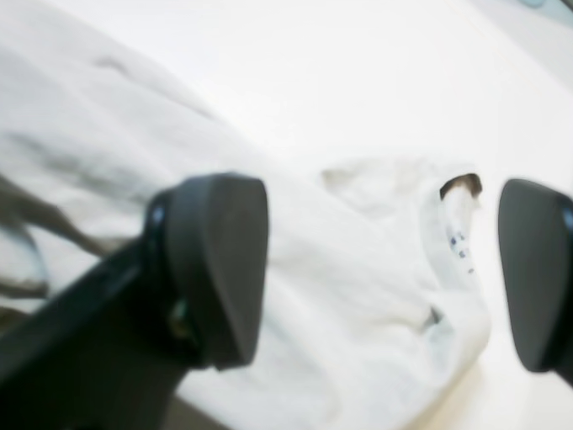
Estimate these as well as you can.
<question>Distance of point (55, 264) from the lens?</question>
<answer>The depth is 26.7 cm.</answer>
<question>Depth to the t-shirt at (347, 301), please.</question>
<answer>29.4 cm, roughly.</answer>
<question>How far back from the lens is point (511, 267)?</question>
<answer>Estimated at 9.5 cm.</answer>
<question>Find the distance between the t-shirt at (347, 301) and point (458, 211).</question>
<answer>Just about 13.8 cm.</answer>
<question>Give me the depth of point (61, 356).</question>
<answer>Maybe 6.7 cm.</answer>
<question>What distance is point (458, 211) from the camera at?</question>
<answer>Roughly 36.5 cm.</answer>
